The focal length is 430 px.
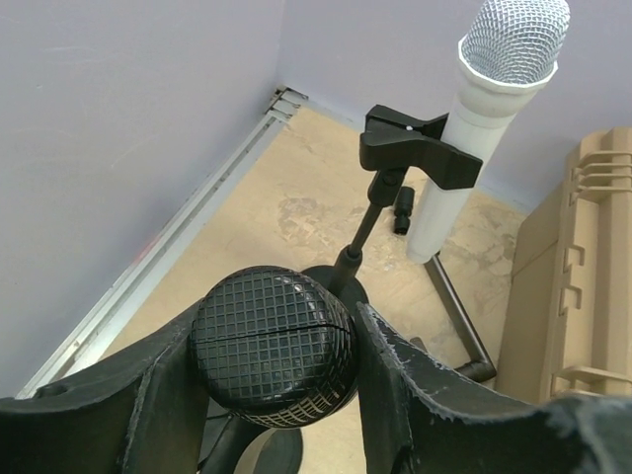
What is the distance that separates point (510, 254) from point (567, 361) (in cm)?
30.2

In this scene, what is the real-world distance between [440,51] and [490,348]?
0.401 m

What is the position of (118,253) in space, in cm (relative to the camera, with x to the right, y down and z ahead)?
(-25.1, 2.1, 53.2)

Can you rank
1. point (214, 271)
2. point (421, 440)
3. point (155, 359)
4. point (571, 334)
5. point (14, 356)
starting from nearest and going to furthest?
1. point (421, 440)
2. point (155, 359)
3. point (571, 334)
4. point (14, 356)
5. point (214, 271)

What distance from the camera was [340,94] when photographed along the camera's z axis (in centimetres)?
71.2

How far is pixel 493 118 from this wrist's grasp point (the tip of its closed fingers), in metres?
0.162

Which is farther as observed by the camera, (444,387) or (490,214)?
(490,214)

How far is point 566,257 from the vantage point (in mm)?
424

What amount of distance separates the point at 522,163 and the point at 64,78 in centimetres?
60.2

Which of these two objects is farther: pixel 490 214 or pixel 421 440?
pixel 490 214

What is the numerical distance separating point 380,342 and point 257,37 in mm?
603

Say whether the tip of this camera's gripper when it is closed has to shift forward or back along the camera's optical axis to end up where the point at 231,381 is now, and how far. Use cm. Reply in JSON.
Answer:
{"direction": "back", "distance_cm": 3.7}

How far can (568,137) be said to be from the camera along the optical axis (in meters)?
0.584

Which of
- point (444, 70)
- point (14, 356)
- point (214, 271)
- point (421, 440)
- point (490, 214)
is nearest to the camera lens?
point (421, 440)

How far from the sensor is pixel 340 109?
2.390 feet

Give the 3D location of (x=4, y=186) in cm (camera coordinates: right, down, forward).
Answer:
(-25.6, -4.2, 34.0)

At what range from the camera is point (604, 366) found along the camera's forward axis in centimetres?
33.3

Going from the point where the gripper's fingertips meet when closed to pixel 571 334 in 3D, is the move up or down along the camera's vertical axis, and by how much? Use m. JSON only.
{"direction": "down", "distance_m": 0.058}

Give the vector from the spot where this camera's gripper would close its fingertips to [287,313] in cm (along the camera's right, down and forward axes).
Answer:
(0.2, -0.5, -3.1)

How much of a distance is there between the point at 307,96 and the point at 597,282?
532 mm

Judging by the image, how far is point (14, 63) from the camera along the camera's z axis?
302 mm

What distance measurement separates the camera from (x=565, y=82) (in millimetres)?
534

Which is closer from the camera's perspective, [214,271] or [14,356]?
[14,356]

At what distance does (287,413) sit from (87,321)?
490 mm

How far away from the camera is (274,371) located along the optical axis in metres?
0.110

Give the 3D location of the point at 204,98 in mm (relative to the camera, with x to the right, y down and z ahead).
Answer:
(-146, -182, 556)

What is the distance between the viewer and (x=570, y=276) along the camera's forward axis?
0.400 meters
